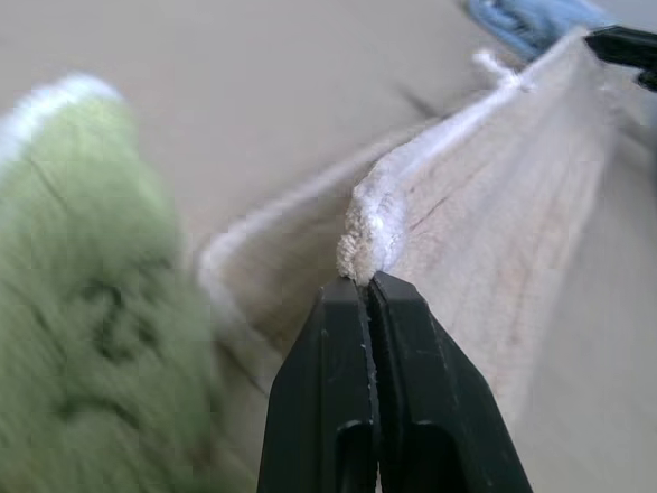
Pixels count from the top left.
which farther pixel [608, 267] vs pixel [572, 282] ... pixel [608, 267]
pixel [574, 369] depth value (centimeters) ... 19.1
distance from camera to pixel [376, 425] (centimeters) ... 6.0
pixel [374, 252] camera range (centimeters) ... 9.5
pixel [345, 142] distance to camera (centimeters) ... 22.3
